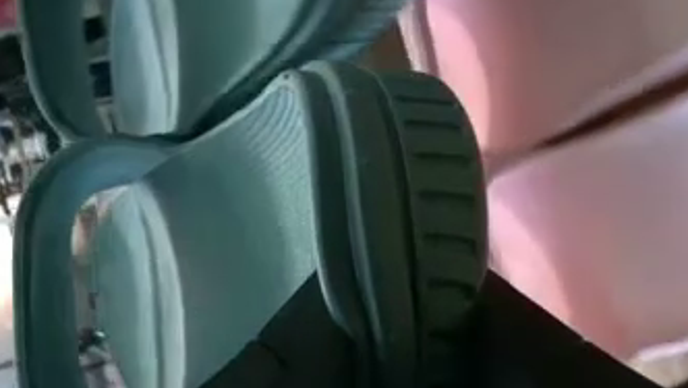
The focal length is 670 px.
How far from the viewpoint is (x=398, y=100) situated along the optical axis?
9.5 centimetres

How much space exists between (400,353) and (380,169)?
0.078 feet

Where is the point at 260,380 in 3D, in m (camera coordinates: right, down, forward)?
(-0.008, 0.018, 0.066)

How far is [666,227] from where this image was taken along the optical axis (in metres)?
0.24

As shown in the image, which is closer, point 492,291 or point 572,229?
point 492,291

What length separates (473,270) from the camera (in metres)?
0.09

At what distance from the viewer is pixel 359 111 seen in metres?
0.09

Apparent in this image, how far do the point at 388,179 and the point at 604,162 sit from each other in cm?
19.6

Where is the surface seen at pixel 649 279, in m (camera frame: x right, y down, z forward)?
(0.115, 0.032, 0.252)

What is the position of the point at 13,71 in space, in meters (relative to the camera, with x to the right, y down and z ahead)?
(-1.730, -0.641, 3.491)

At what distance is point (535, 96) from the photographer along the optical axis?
10.81 inches

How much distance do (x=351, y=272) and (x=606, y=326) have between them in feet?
0.71

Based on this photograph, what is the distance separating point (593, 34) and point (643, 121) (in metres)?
0.04

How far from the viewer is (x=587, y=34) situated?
248mm

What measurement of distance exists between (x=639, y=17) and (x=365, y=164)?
0.18 meters

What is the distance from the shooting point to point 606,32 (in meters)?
0.24

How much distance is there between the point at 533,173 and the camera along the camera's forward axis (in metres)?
0.29

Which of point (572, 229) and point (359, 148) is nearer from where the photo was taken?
point (359, 148)

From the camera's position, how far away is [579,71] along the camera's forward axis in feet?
0.84
